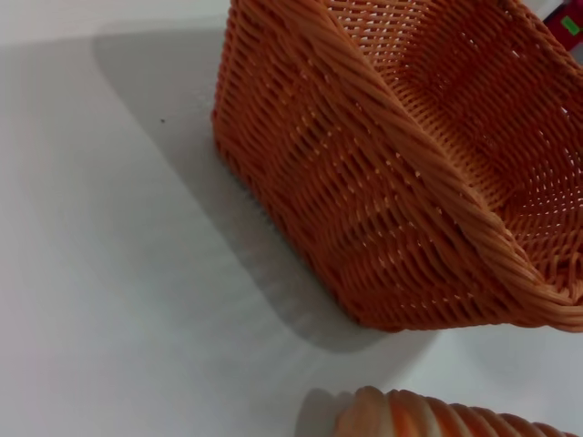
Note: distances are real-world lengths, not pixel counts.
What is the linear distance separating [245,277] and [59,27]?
14.4 cm

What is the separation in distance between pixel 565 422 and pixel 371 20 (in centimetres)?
25.5

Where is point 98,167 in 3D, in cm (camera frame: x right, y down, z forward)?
(-7.5, -2.1, 22.3)

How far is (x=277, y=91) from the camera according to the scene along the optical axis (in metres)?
0.21

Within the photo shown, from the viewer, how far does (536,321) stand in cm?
17.3

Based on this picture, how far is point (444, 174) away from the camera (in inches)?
6.73

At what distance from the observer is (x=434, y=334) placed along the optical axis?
282 mm

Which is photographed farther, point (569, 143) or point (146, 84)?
point (569, 143)

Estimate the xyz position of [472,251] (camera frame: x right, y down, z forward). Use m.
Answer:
(0.059, 0.010, 0.175)

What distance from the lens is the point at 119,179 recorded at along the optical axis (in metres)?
0.23

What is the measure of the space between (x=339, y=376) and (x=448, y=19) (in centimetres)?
26.1

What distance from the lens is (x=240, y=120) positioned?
0.775 feet

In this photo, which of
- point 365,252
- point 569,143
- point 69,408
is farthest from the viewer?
point 569,143

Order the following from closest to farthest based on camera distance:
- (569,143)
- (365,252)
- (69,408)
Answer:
(69,408), (365,252), (569,143)

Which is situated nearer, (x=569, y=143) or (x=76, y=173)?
(x=76, y=173)

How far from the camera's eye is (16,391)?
0.16m

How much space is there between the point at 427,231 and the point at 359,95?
0.05 m

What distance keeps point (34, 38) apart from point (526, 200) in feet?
1.01

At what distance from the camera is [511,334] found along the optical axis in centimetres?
32.1

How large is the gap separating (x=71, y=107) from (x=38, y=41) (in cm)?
3.8

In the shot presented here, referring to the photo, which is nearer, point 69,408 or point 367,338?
point 69,408

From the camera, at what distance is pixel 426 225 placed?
7.22 inches

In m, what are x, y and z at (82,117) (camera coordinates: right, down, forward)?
(-0.085, -0.043, 0.234)
